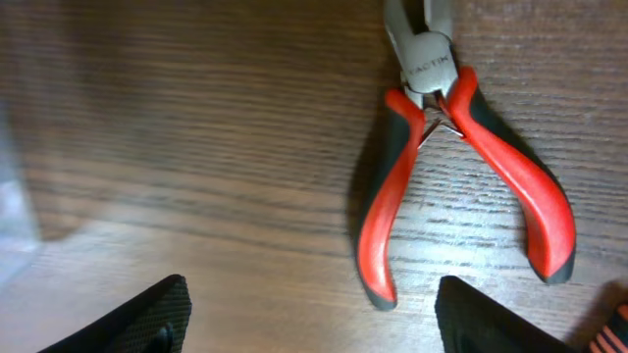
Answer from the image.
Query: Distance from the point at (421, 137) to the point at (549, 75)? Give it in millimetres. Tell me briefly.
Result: Just about 41 mm.
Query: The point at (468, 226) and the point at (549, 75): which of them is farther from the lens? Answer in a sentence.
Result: The point at (468, 226) is the more distant one.
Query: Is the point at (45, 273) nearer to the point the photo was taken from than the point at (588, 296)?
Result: no
